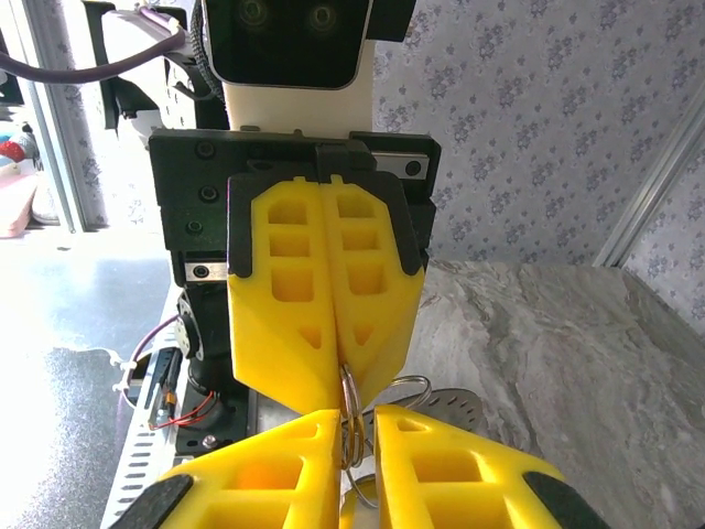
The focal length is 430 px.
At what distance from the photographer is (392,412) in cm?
8.7

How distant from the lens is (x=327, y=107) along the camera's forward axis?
0.148 meters

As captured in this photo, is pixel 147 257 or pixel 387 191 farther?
pixel 147 257

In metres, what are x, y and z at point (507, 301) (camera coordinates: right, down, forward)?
(0.255, 0.061, 0.716)

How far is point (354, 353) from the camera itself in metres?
0.099

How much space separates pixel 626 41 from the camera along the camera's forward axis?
0.652 meters

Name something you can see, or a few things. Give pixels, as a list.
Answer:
- silvery metal keyring [350, 391]

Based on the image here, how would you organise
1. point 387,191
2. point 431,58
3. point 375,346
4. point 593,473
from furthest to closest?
point 431,58
point 593,473
point 387,191
point 375,346

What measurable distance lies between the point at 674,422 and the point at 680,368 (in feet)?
0.403

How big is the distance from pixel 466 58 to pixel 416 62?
7.6 centimetres

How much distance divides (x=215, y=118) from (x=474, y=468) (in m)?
0.238

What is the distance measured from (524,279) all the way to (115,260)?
68.4 cm

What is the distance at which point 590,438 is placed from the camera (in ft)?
1.709

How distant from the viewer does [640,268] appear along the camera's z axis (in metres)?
0.859

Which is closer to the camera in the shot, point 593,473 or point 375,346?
point 375,346

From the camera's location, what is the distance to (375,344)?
0.102 meters

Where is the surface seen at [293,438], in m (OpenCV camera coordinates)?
(-0.011, 0.031, 0.077)

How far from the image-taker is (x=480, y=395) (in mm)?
549
